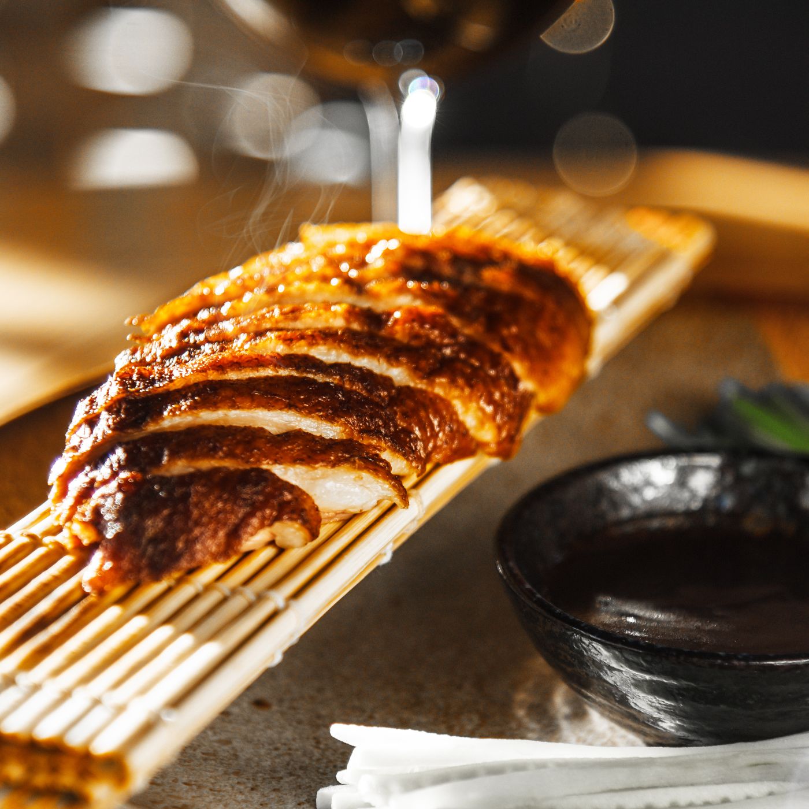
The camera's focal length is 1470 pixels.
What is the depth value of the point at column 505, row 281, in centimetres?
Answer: about 38.1 cm
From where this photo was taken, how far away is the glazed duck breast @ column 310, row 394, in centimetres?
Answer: about 33.3 cm
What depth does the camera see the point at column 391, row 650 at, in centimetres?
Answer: about 37.3 cm
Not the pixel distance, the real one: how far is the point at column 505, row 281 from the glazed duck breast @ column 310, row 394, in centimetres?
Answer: about 7.4 cm
